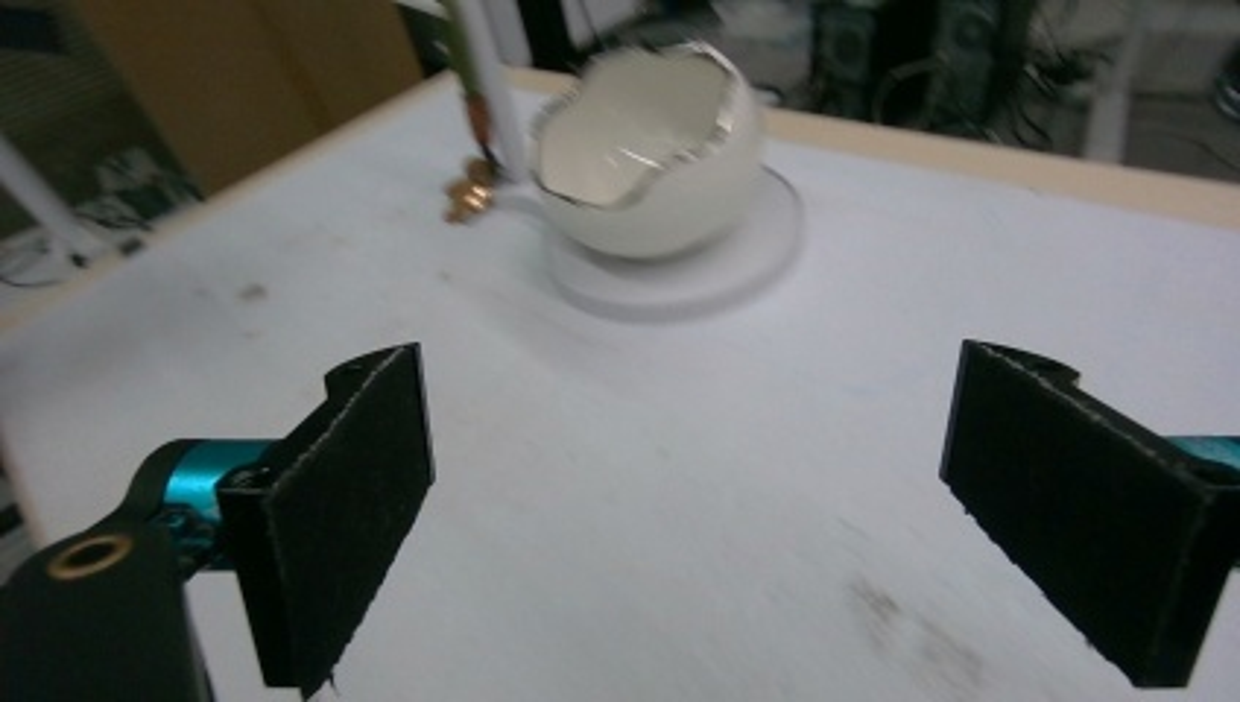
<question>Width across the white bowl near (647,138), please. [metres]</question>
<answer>roughly 0.130 metres</answer>
